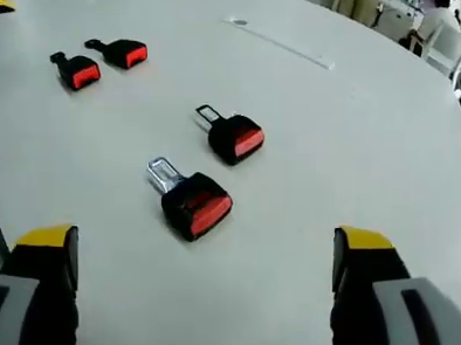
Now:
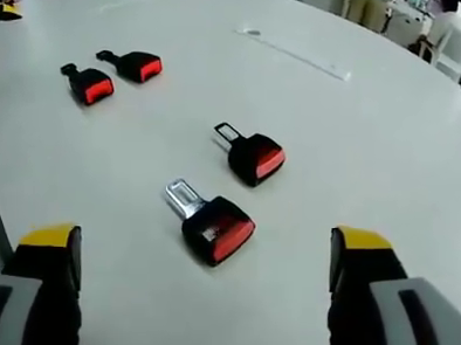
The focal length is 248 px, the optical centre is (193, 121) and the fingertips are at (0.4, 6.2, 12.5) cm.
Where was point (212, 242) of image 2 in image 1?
[189, 216]
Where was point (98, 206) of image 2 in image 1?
[84, 187]
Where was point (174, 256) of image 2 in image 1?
[154, 231]
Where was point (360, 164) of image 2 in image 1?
[343, 148]
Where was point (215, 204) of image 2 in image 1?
[194, 179]
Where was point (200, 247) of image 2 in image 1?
[178, 221]
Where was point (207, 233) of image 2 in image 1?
[185, 207]
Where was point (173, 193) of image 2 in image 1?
[153, 170]
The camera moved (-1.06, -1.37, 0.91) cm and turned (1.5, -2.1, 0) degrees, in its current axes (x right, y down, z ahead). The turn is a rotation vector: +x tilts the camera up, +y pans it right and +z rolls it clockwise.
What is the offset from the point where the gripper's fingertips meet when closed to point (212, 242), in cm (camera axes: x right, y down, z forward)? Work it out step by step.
In image 1: (189, 216)
Lens distortion: too large to triangulate
Depth: about 17.4 cm
Right of the camera: about 1.4 cm
Down from the camera: about 9.3 cm
From the fingertips = (right, down, depth) - fingertips = (1.4, 9.3, 17.4) - (0.4, 6.2, 12.5) = (1.0, 3.1, 4.9) cm
Between the fingers? no
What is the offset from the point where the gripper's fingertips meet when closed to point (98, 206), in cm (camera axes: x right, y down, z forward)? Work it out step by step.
In image 1: (84, 187)
Lens distortion: too large to triangulate
Depth: about 22.0 cm
Right of the camera: about -9.3 cm
Down from the camera: about 8.3 cm
From the fingertips = (right, down, depth) - fingertips = (-9.3, 8.3, 22.0) - (0.4, 6.2, 12.5) = (-9.7, 2.1, 9.5) cm
Between the fingers? no
